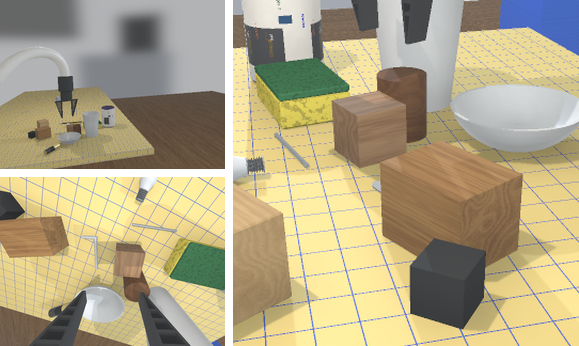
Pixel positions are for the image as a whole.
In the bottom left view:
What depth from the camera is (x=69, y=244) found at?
0.170 metres

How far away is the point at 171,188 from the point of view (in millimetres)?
127

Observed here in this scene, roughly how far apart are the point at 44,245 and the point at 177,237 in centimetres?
19.3

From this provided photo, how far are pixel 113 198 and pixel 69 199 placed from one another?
6.4cm

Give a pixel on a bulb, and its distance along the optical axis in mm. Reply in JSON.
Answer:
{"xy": [145, 187], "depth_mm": 115}

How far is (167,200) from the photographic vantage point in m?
0.133

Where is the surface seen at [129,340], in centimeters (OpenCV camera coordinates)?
(5.1, 24.2, 29.6)

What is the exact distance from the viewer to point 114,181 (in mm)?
128

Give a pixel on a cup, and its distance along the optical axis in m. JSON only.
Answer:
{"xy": [177, 317], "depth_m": 0.131}

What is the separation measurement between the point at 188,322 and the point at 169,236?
123 millimetres

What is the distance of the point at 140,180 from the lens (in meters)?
0.117

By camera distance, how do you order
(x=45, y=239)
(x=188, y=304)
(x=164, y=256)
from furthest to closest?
(x=188, y=304), (x=164, y=256), (x=45, y=239)

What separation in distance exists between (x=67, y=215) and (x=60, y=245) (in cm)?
4.8

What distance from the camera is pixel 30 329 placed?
5.936ft

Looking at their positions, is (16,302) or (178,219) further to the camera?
(16,302)

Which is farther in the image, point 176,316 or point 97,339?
point 97,339

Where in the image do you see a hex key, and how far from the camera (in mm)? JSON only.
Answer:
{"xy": [95, 248], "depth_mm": 165}

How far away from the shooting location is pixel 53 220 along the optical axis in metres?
0.131

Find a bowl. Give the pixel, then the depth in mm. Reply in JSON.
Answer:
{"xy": [102, 304], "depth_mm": 227}

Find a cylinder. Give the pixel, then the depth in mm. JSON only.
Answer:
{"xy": [135, 287], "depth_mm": 141}

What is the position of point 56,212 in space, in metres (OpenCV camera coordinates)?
(-0.086, -0.075, 0.148)

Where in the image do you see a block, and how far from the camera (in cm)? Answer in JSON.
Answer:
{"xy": [128, 260], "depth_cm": 13.3}

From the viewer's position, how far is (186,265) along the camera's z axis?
0.141 meters
